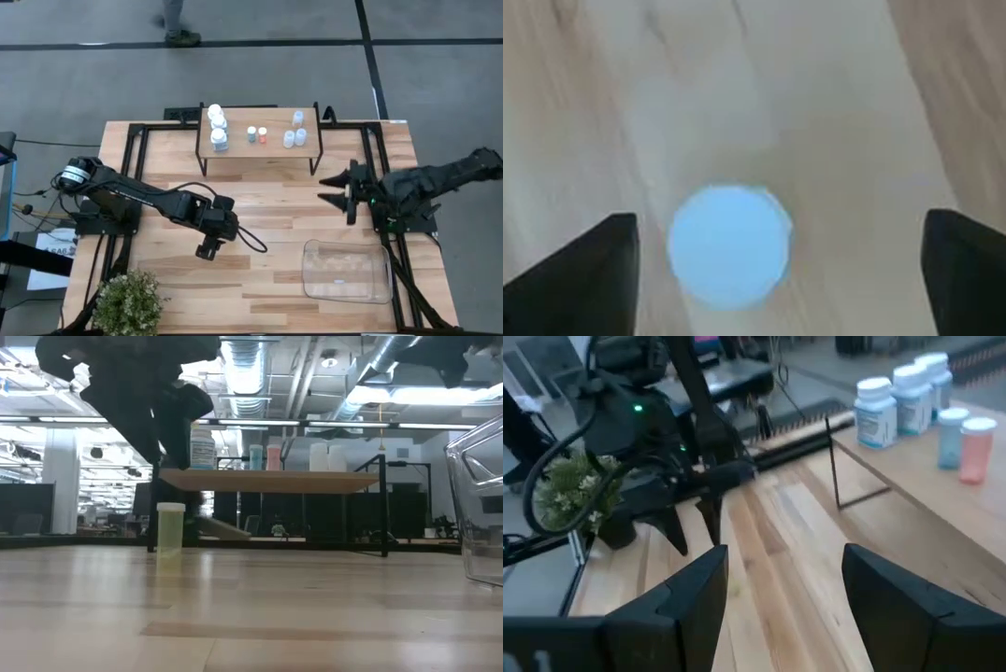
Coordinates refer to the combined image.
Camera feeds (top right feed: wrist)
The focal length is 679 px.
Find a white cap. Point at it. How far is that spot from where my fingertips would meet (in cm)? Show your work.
Where the fingertips would meet: pixel (780, 245), depth ≈ 11.0 cm
White cap: pixel (729, 247), depth ≈ 14.6 cm
Forward = object depth - fingertip depth = 14.6 - 11.0 = 3.6 cm
Right of the fingertips ≈ -0.8 cm
Down from the fingertips ≈ 0.7 cm
Distance = √(forward² + right² + down²) = √(3.6² + (-0.8)² + 0.7²) = 3.8 cm
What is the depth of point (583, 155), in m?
0.214
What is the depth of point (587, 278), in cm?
8.0
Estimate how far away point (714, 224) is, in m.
0.146
